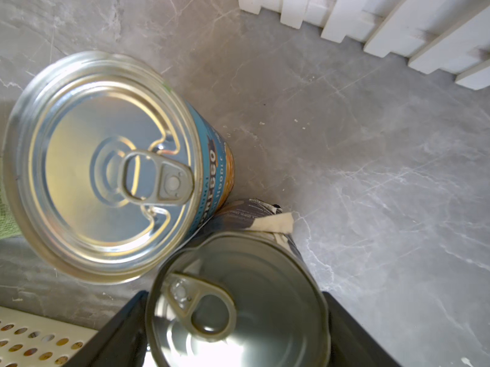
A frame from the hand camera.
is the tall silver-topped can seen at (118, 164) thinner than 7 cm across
Nope.
